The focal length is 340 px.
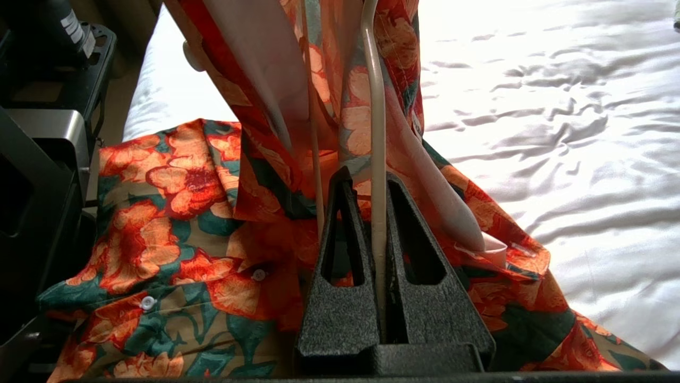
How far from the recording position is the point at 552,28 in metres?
0.600

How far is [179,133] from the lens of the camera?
0.455 meters

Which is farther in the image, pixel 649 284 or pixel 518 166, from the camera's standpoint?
pixel 518 166

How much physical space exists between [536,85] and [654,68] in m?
0.201

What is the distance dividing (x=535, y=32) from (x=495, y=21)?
0.072m

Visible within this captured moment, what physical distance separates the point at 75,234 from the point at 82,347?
19.3cm

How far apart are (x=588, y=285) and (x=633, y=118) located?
0.288m

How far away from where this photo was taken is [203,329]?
0.317m

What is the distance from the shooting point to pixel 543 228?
38.3 centimetres

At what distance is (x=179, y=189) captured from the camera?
0.403m

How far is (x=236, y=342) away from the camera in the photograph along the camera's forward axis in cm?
31.2

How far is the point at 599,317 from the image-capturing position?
12.87 inches

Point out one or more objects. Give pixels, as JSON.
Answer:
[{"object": "hanger", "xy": [377, 133]}]

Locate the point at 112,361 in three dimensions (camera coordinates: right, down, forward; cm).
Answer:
(-20.5, 15.1, 30.0)

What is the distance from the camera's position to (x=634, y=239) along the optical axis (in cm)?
37.3

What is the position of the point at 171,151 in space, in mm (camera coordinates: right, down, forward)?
(-220, -52, 436)

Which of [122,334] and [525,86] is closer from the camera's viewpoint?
[122,334]

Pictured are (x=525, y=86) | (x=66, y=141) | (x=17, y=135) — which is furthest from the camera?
(x=525, y=86)
